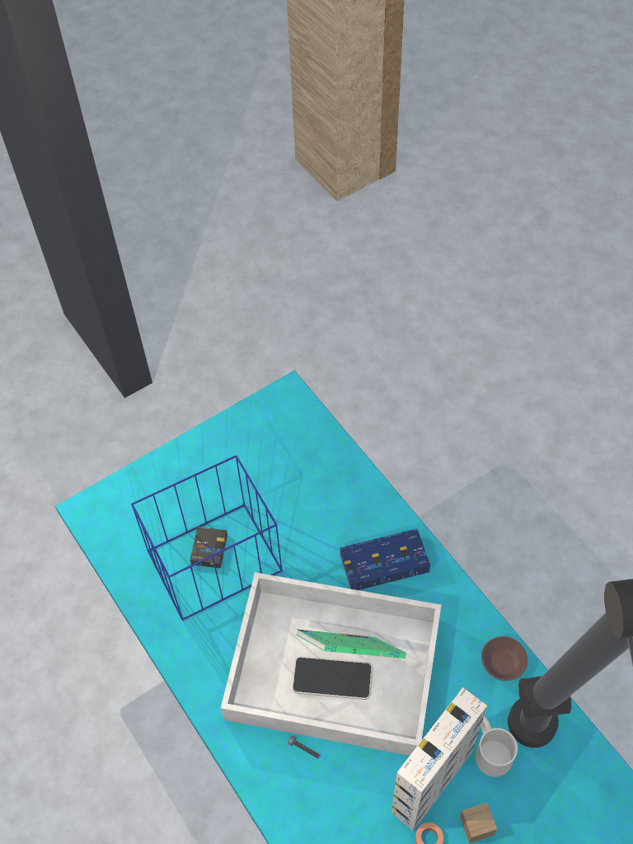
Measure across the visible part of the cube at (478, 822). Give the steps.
Actual size ≈ 5.6 cm
Edges: (464, 827), (492, 818)
Size in pixels = √((492 - 464)² + (827 - 818)²) = 29 px
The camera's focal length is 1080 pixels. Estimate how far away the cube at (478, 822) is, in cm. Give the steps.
Depth = focal length × actual size / size in pixels = 1080 × 5.6 / 29 = 208.6 cm
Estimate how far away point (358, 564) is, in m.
2.345
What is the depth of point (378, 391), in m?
3.471
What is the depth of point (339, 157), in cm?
376.3
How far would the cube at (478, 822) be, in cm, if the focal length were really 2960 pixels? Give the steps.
Depth = focal length × actual size / size in pixels = 2960 × 5.6 / 29 = 571.6 cm
